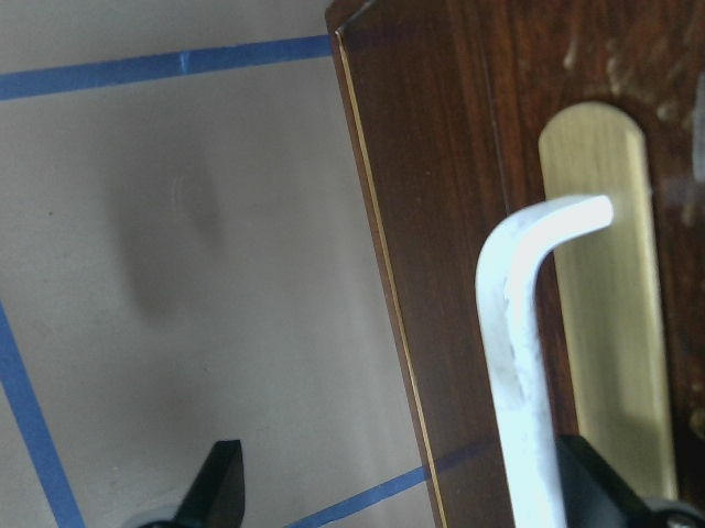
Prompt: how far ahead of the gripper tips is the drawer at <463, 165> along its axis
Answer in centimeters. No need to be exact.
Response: 2 cm

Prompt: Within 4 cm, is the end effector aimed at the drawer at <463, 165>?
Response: nope

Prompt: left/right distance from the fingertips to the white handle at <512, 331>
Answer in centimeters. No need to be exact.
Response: right 2 cm

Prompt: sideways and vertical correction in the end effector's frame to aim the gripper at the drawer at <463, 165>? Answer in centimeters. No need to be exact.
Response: right 2 cm, then up 9 cm

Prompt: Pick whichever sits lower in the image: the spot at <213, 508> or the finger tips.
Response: the spot at <213, 508>

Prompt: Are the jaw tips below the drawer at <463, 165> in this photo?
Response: yep

